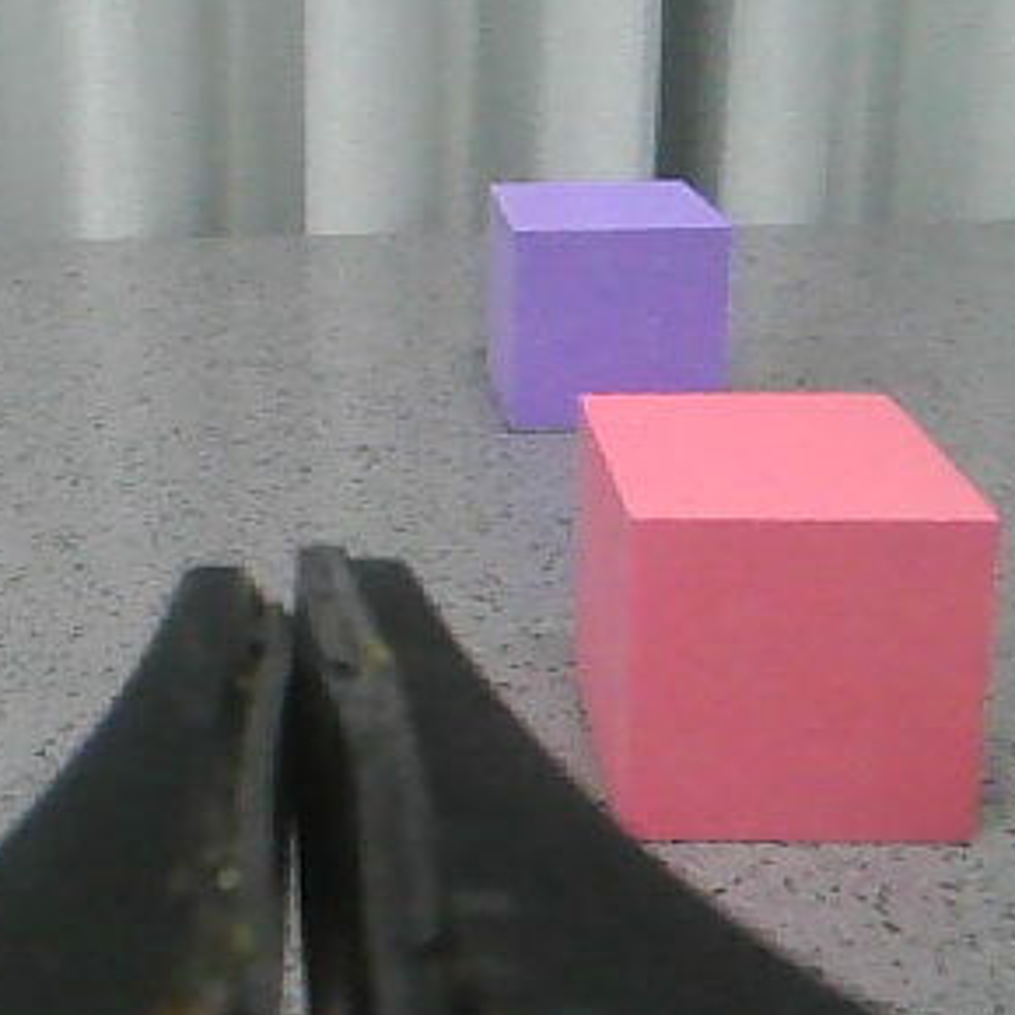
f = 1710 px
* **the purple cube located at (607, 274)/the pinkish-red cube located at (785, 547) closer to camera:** pinkish-red cube
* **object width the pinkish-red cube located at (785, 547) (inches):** 3
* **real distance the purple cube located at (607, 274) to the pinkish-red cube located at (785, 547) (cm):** 20
